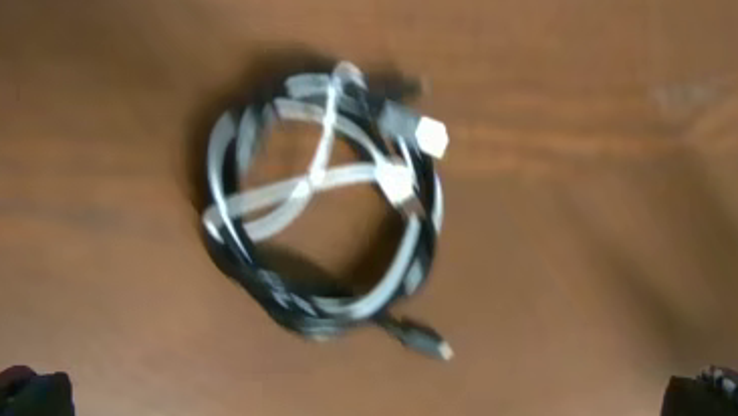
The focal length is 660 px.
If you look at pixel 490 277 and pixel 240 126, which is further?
pixel 490 277

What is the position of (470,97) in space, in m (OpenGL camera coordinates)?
(0.059, 0.064, -0.376)

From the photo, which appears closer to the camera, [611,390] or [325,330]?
[325,330]

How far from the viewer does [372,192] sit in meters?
0.331

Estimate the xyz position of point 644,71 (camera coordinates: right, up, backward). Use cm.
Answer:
(19.8, 9.8, -46.5)

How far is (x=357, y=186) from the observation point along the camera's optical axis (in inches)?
12.90

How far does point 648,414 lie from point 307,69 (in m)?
0.292

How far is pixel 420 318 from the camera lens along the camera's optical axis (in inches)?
13.12

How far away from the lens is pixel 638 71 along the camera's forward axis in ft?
1.518

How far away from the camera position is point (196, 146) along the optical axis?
0.289 meters

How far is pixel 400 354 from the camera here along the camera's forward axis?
32.4cm

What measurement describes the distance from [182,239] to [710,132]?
1.344ft

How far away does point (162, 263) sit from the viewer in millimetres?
274

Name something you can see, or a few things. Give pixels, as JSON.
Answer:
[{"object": "black cord", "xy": [279, 279]}, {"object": "white cord", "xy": [353, 174]}]

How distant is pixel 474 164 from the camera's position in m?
0.369

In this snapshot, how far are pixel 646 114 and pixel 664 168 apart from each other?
4.0 centimetres

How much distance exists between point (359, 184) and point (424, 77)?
0.077 m

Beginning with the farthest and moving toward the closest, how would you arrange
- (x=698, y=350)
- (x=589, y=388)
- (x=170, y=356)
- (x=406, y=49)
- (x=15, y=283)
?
(x=698, y=350), (x=589, y=388), (x=406, y=49), (x=170, y=356), (x=15, y=283)
